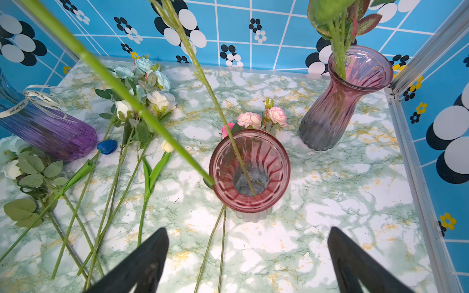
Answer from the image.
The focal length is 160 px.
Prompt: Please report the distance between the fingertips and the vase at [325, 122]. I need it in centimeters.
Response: 32.9 cm.

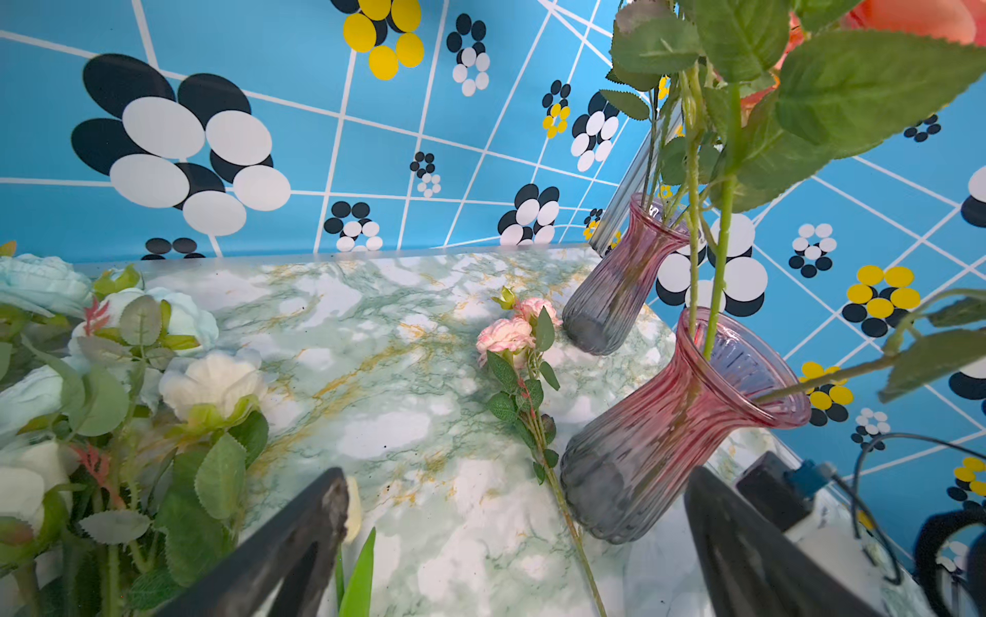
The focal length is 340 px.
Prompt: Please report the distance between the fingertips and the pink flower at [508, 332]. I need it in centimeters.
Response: 32.3 cm.

